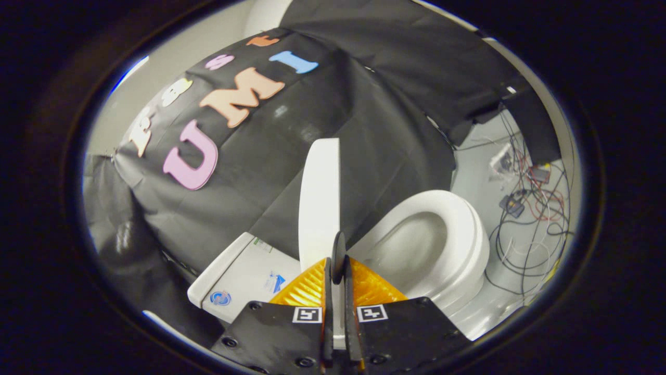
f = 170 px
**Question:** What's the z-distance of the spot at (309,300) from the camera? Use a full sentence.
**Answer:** The z-distance from the camera to the spot at (309,300) is 3 in.

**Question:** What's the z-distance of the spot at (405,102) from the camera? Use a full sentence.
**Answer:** The z-distance from the camera to the spot at (405,102) is 30 in.

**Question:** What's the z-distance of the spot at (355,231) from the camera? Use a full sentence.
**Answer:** The z-distance from the camera to the spot at (355,231) is 27 in.

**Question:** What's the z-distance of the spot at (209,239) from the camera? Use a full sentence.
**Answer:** The z-distance from the camera to the spot at (209,239) is 21 in.

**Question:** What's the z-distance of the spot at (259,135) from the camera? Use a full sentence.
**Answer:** The z-distance from the camera to the spot at (259,135) is 23 in.

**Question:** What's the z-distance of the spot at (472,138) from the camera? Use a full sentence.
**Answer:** The z-distance from the camera to the spot at (472,138) is 28 in.

